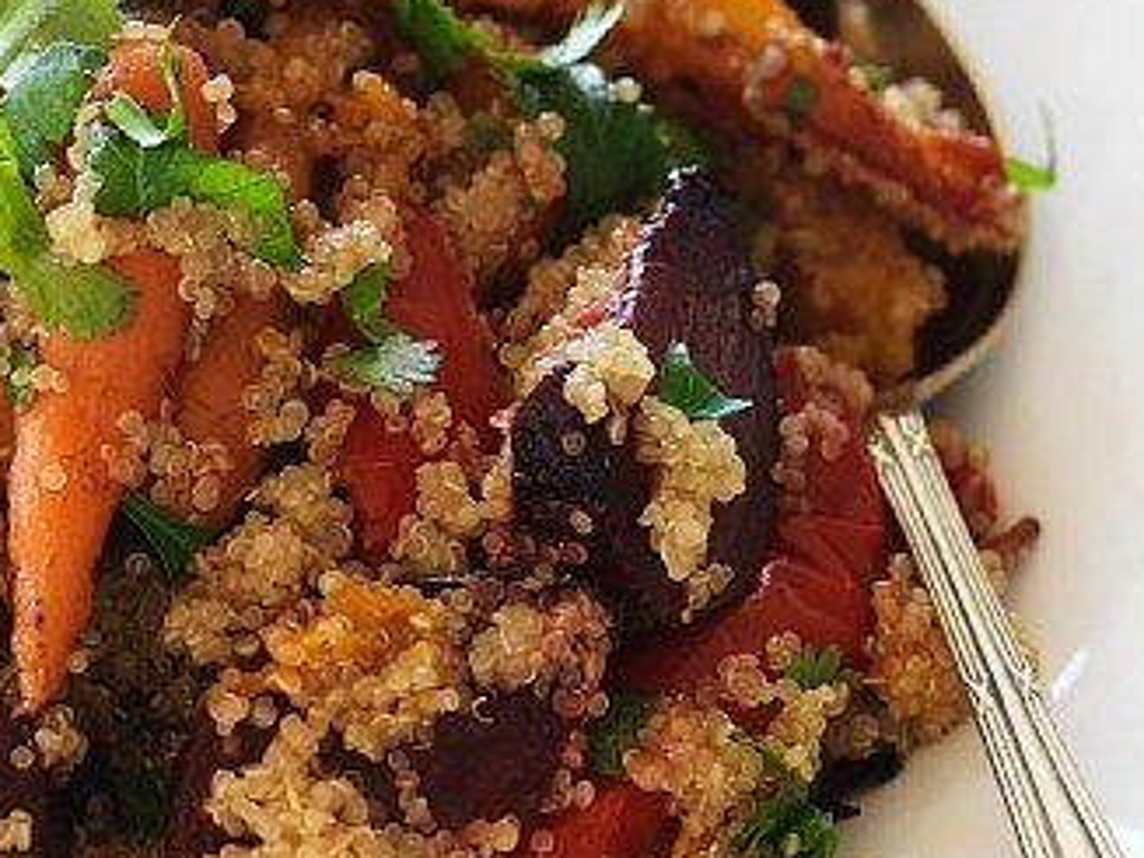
(1) From the camera, how far is the orange vegetable piece at (96, 400)? [centimeters] Tell me briefly.
Solution: Close to 62 centimeters.
(2) Estimate depth: the quinoa salad. [centimeters] Tell me briefly.
Solution: Around 63 centimeters.
